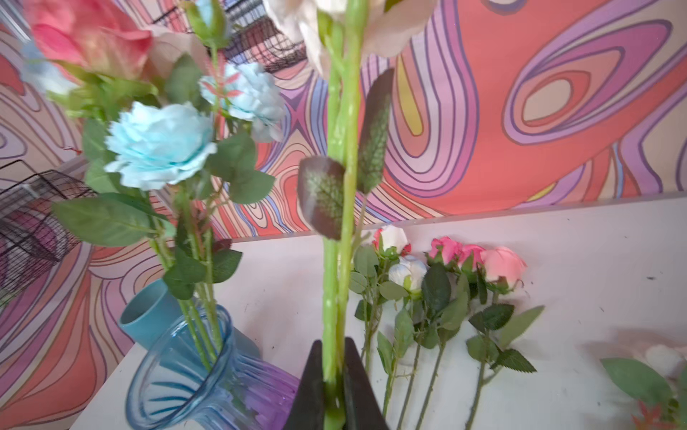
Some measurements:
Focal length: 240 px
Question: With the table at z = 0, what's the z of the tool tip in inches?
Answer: 11.4

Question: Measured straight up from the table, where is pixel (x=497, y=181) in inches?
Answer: 2.0

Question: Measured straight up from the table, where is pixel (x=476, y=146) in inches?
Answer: 5.1

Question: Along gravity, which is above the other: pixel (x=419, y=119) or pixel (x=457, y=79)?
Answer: pixel (x=457, y=79)

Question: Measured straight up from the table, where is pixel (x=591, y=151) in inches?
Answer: 3.1

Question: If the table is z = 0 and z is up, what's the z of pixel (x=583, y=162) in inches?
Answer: 2.4

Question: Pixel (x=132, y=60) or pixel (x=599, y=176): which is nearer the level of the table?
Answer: pixel (x=599, y=176)

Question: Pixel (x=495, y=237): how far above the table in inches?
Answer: 0.0

